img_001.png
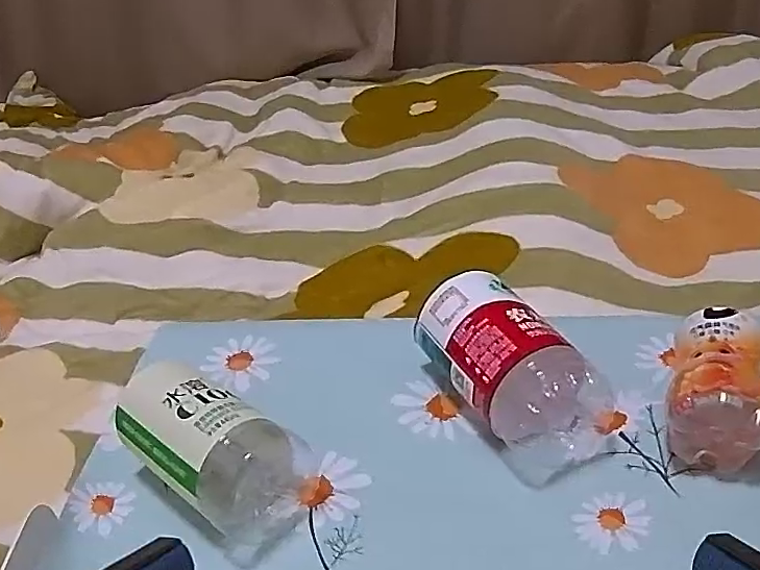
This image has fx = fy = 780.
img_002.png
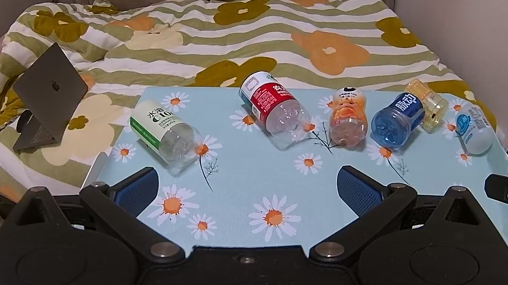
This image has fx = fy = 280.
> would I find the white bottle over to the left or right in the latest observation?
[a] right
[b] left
[b]
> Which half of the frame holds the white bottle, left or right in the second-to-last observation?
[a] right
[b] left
[a]
